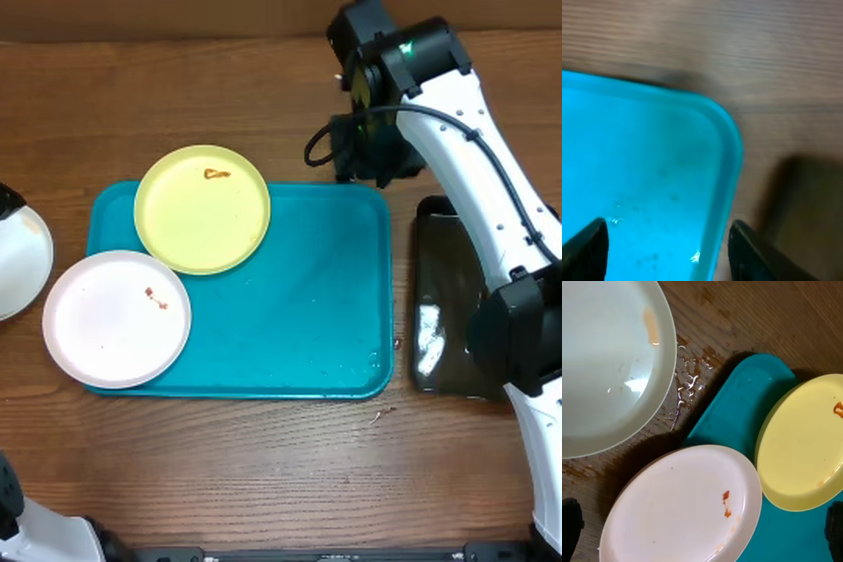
L/R offset from the fingertips to the black tray near (841, 211) (centimeters) = right 15
lens-to-black tray near (841, 211) distance (centimeters) = 22
